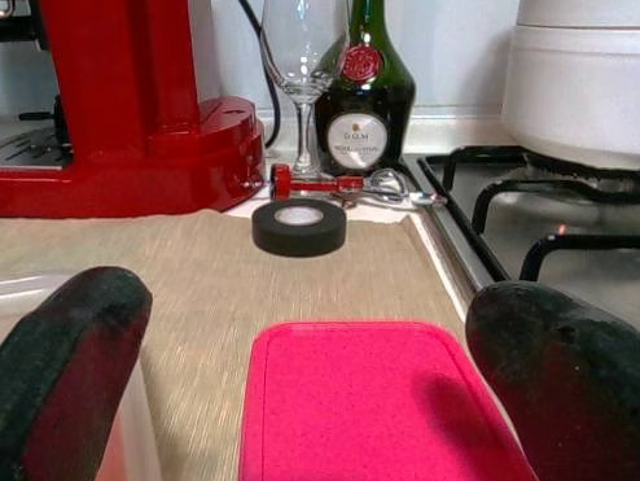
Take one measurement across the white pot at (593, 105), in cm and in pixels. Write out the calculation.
Real span ≈ 9.3 cm
Opposite edges: (592, 165), (596, 31)
Span in the image = √((596 − 592)² + (165 − 31)²) = 134 px
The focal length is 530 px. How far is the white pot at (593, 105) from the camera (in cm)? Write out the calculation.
Distance = focal length × real span / span in the image = 530 × 9.3 / 134 = 36.8 cm
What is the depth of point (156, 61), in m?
0.408
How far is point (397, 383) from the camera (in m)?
0.140
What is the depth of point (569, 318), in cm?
7.6
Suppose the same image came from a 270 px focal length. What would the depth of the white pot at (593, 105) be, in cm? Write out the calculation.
Distance = focal length × real span / span in the image = 270 × 9.3 / 134 = 18.7 cm
